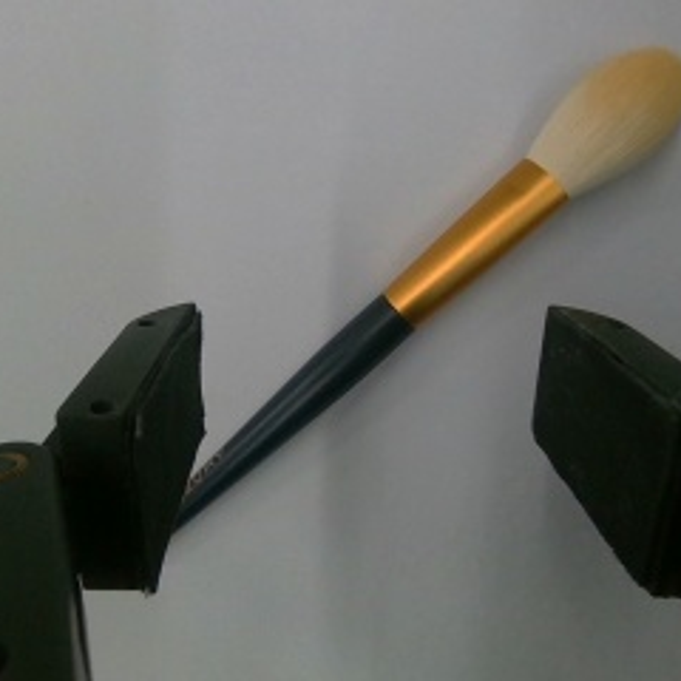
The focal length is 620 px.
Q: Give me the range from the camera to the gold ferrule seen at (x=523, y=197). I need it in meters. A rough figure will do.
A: 0.14
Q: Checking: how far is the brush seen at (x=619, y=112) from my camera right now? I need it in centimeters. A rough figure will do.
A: 13
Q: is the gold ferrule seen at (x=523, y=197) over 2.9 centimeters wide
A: no
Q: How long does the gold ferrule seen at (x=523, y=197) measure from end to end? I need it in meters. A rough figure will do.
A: 0.05
